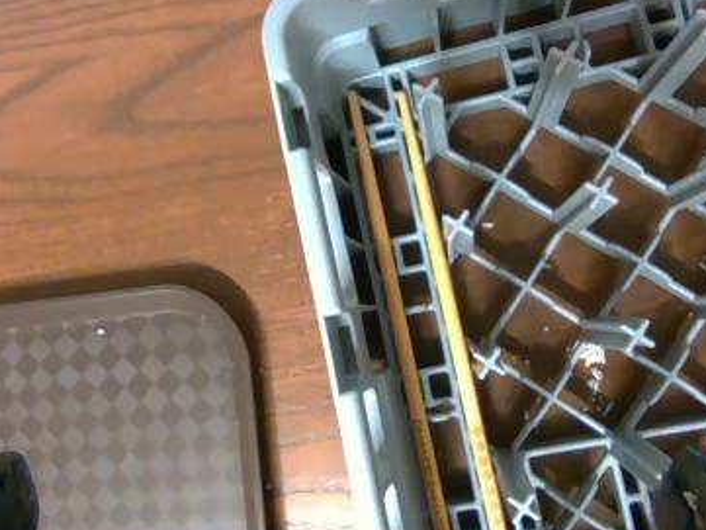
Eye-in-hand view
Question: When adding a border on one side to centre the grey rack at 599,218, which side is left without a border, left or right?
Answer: Left.

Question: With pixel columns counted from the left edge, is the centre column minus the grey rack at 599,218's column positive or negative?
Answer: Negative.

